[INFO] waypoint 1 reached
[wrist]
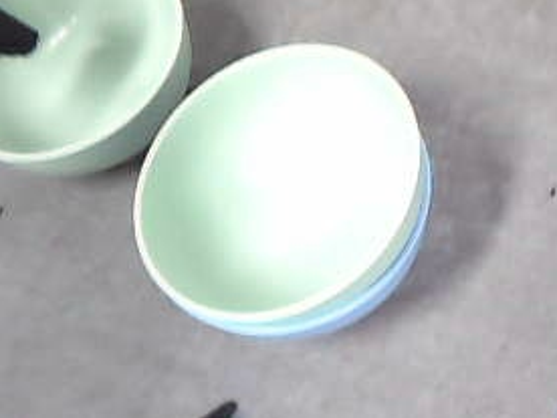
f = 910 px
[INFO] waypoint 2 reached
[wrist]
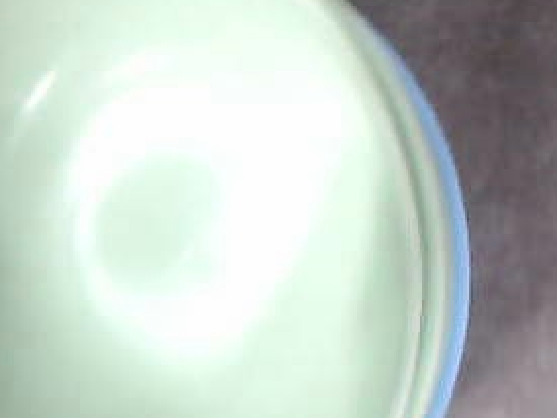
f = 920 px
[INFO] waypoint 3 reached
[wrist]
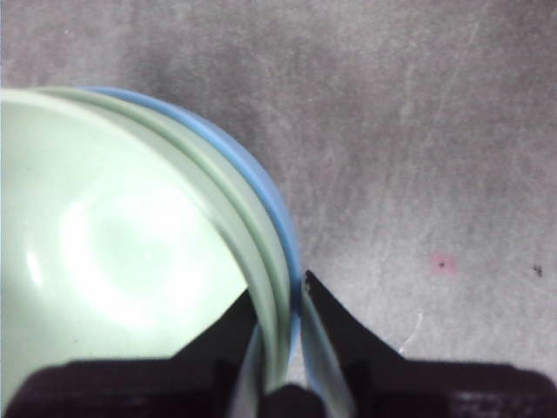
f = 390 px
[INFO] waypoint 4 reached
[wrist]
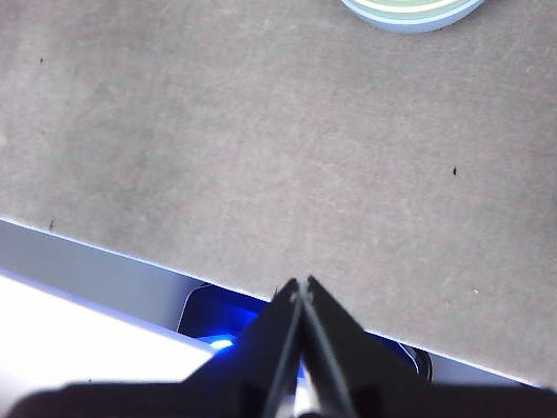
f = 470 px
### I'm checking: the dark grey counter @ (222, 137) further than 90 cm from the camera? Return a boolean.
false

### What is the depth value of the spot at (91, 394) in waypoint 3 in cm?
5.3

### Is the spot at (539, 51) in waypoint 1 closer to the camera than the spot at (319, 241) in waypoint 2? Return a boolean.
false

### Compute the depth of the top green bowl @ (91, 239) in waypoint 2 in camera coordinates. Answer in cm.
24.3

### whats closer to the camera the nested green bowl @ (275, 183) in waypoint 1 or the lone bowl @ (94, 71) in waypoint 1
nested green bowl

